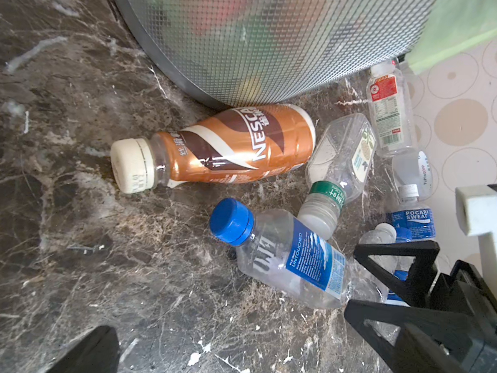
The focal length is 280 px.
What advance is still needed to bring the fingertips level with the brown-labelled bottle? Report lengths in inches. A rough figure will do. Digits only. 5
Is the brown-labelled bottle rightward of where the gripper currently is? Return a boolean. false
